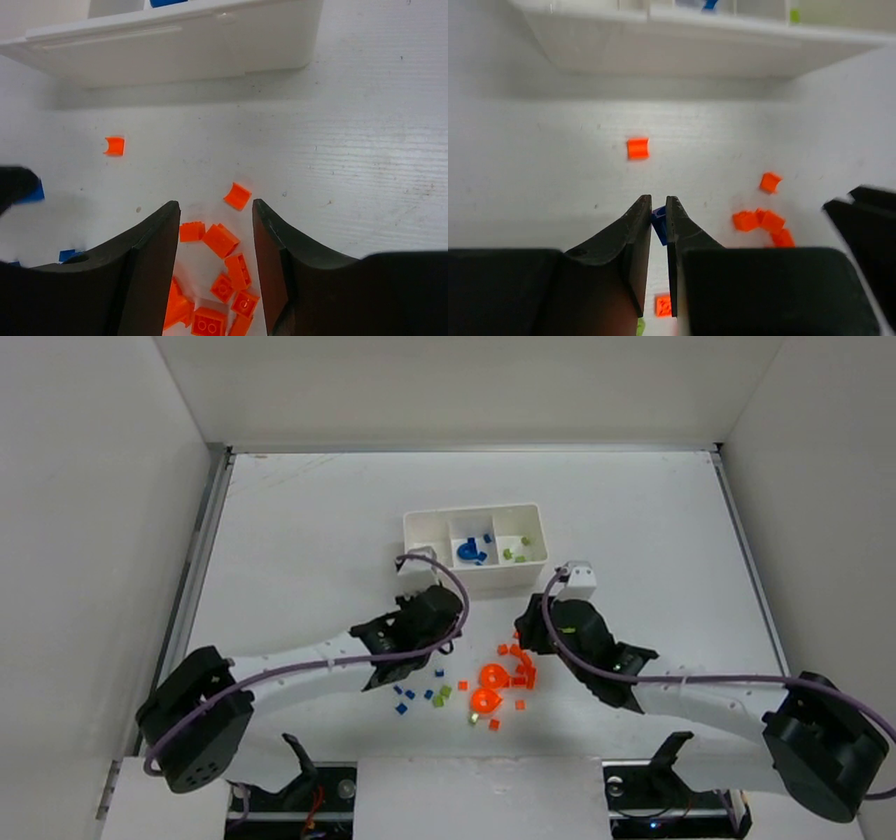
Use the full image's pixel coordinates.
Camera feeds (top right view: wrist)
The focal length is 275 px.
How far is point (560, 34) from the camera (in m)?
0.143
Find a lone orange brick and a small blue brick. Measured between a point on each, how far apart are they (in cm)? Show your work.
Lone orange brick: at (638, 148), depth ~ 22.2 cm
Small blue brick: at (658, 222), depth ~ 14.4 cm
Gap across the image ~ 5.0 cm
Depth gap = 22.2 - 14.4 = 7.8 cm
Total distance = sqrt(gap across the image**2 + depth gap**2) = sqrt(5.0**2 + 7.8**2) = 9.3 cm
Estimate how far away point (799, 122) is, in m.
0.280
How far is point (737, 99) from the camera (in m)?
0.257
